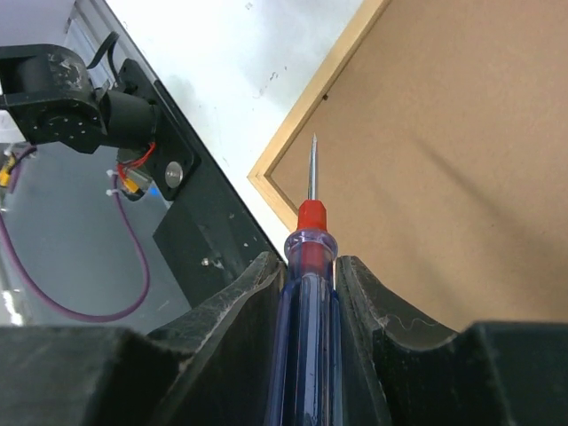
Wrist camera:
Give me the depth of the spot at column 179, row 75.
The spot at column 179, row 75 sits 17.9 inches from the camera.
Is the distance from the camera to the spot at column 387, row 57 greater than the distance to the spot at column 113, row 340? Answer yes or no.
yes
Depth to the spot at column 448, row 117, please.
The spot at column 448, row 117 sits 10.0 inches from the camera.
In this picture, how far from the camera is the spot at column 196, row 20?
The z-distance from the camera to the spot at column 196, row 20 is 17.2 inches.
